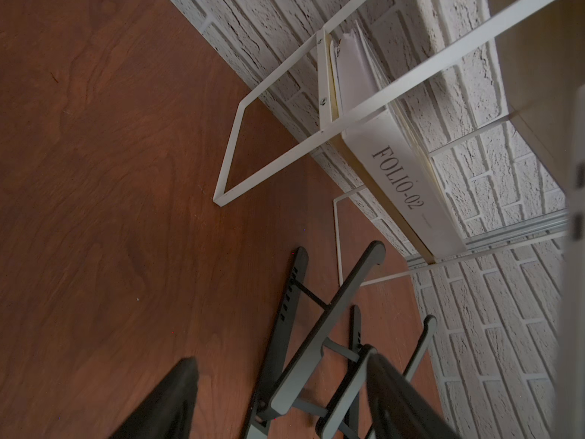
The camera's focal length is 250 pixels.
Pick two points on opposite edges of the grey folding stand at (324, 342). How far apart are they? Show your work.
Actual size: about 13.0 cm
Opposite edges: (271, 331), (375, 353)
Apparent size = sqrt((375 - 271)^2 + (353 - 331)^2) = 106 px
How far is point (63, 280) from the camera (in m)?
0.174
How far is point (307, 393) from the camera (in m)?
0.312
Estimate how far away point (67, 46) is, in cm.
23.4
